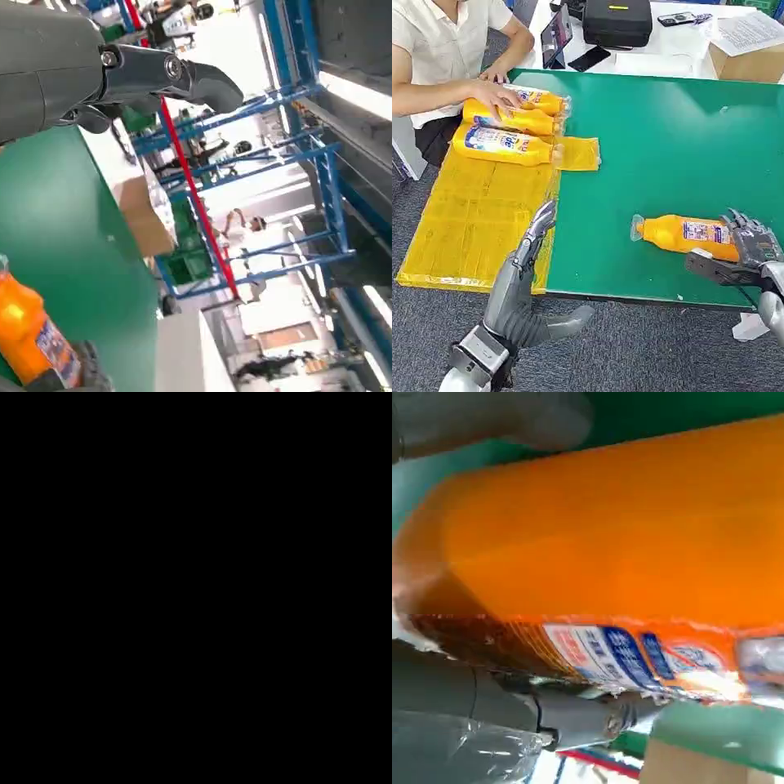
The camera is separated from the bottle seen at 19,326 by 424 mm.
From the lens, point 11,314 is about 424 mm away.
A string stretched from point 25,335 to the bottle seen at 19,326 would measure 16 mm.
